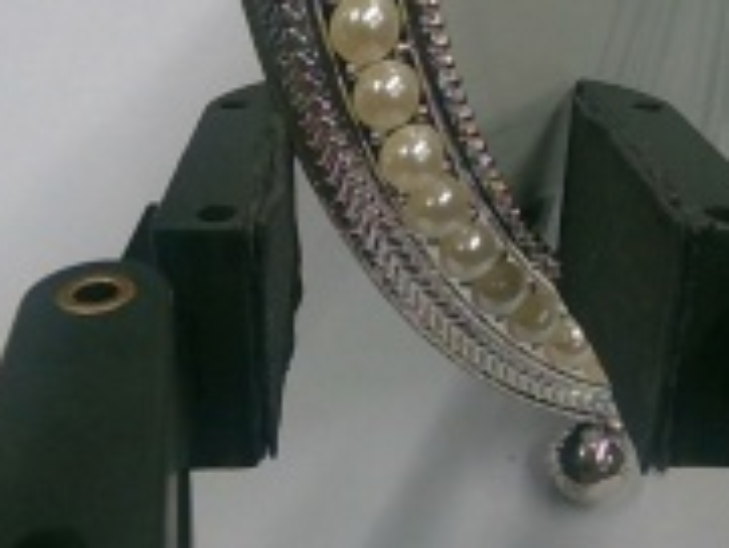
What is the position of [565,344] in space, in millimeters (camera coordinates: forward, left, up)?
(107, -25, -8)

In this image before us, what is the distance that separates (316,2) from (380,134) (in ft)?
0.049

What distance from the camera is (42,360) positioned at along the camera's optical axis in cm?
6.6

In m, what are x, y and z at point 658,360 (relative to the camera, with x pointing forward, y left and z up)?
(0.079, -0.027, -0.008)

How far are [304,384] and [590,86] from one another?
0.072m

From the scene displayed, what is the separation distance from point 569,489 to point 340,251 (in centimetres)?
5.9

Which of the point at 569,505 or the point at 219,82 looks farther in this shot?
the point at 219,82

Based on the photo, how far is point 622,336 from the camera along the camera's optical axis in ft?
0.288

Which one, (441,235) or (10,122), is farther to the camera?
(10,122)

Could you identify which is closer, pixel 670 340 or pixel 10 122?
pixel 670 340

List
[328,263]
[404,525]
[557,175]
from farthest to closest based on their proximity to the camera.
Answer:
[328,263] → [404,525] → [557,175]

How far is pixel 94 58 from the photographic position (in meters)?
0.195

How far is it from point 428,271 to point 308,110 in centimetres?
2.3

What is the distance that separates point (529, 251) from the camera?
0.102 m

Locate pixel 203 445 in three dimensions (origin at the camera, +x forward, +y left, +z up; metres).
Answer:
(0.082, 0.015, -0.016)

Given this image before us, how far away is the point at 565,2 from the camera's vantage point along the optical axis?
0.326ft

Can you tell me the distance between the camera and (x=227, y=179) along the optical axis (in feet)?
0.274

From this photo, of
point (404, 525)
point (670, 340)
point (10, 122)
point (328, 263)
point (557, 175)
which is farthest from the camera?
point (10, 122)

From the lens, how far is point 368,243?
9.5cm

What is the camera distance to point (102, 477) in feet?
0.183

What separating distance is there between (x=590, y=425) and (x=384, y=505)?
0.111ft

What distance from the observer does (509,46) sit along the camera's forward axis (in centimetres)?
9.7

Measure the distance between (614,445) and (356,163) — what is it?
0.070 meters
